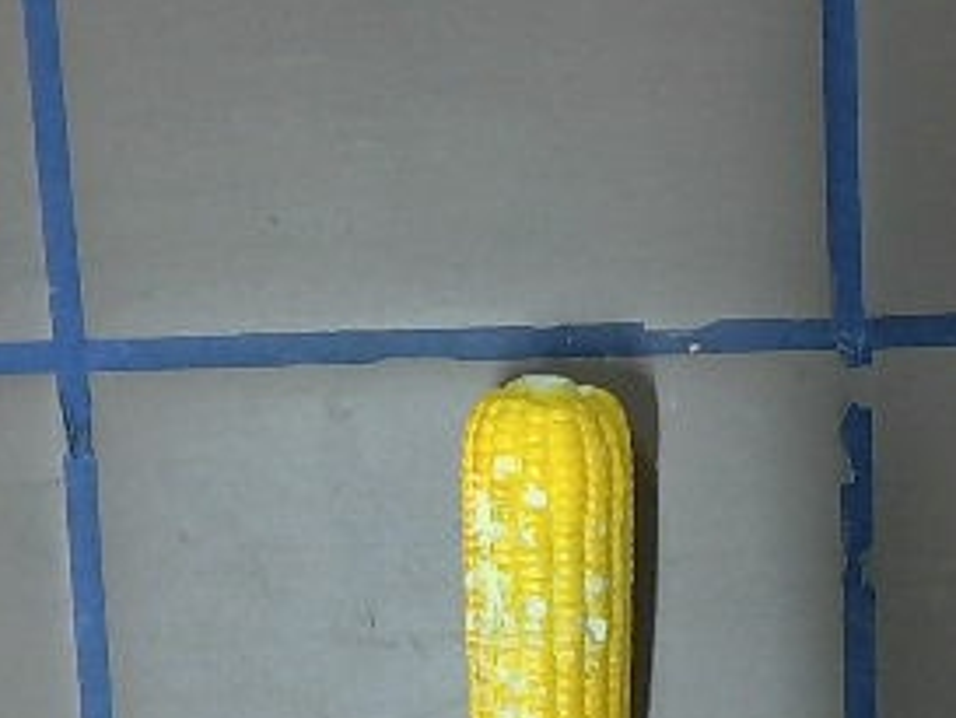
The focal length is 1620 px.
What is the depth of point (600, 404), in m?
0.462
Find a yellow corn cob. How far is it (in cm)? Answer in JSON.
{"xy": [544, 443], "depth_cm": 44.9}
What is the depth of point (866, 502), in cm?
49.6
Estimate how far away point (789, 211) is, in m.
0.487
